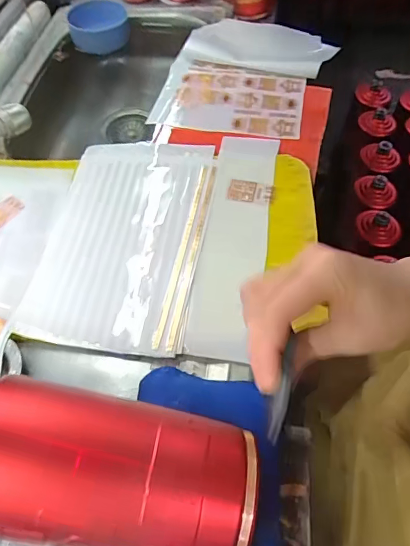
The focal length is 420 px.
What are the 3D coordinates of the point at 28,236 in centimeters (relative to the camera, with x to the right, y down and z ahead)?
(-20.4, -4.3, 48.4)

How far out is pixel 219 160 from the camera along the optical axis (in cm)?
51.2

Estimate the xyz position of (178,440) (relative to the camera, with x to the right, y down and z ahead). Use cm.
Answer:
(-1.6, 10.1, 26.7)

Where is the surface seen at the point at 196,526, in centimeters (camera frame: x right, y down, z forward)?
(-0.5, 13.9, 24.7)

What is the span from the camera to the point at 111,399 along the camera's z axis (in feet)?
0.92

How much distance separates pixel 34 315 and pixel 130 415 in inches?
8.00

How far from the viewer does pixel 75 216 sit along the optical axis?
0.50 meters

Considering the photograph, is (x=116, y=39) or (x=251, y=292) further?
(x=116, y=39)

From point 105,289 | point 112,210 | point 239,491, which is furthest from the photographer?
point 112,210

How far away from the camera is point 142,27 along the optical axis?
81.0 centimetres

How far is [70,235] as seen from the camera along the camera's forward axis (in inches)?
18.96

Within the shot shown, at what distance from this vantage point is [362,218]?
2.528 ft

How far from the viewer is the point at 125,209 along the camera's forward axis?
1.641 ft

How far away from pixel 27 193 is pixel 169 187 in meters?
0.18

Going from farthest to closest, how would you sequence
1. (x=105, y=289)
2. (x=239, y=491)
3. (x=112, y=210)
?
(x=112, y=210)
(x=105, y=289)
(x=239, y=491)

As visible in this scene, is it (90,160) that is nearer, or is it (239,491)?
(239,491)

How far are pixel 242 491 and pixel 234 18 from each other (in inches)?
30.34

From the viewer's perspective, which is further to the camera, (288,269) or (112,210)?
(112,210)

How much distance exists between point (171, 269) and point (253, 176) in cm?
15.8

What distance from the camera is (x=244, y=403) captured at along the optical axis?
1.074ft

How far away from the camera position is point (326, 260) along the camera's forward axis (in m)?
0.26

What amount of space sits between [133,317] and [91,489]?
0.19m

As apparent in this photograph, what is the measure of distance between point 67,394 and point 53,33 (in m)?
0.71
